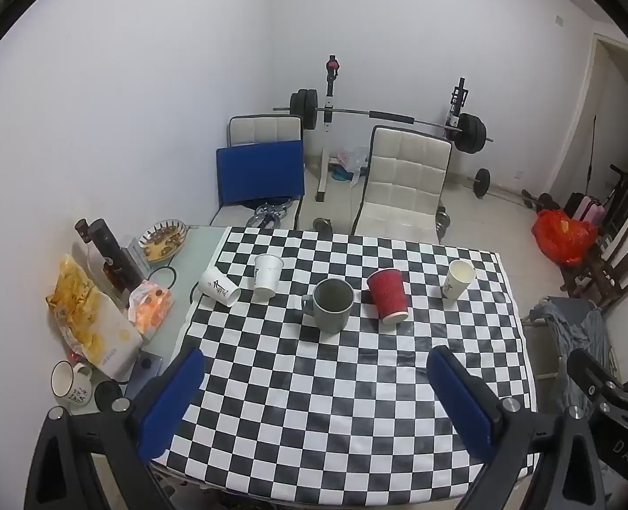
the spot at pixel (478, 470) depth: 336 mm.
viewer distance to the spot at pixel (497, 233): 1894 mm.
the spot at pixel (299, 333)/the spot at pixel (363, 385) farther from lens: The spot at pixel (299, 333).
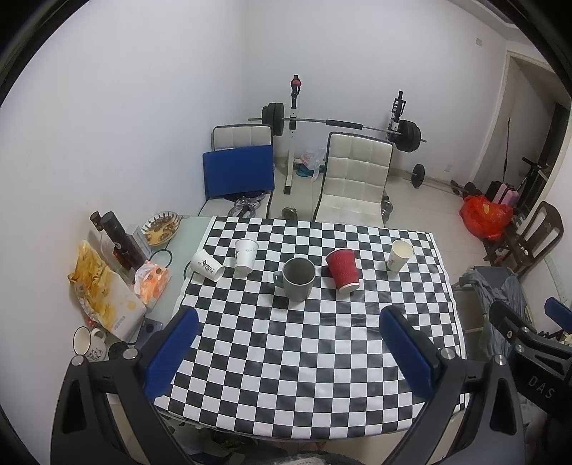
the spot at pixel (277, 270) depth: 645 mm.
viewer distance to the spot at pixel (428, 164): 2196 mm.
the spot at pixel (393, 161)/the spot at pixel (188, 249) farther from lens: The spot at pixel (393, 161).
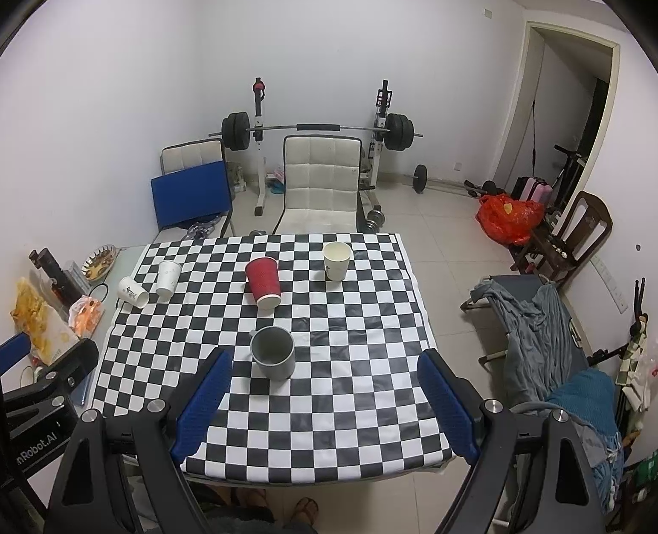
the spot at pixel (431, 84) depth: 1812 mm.
viewer distance to the spot at pixel (252, 95): 1783 mm.
the spot at pixel (348, 141)/the spot at pixel (300, 335) farther from lens: The spot at pixel (348, 141).
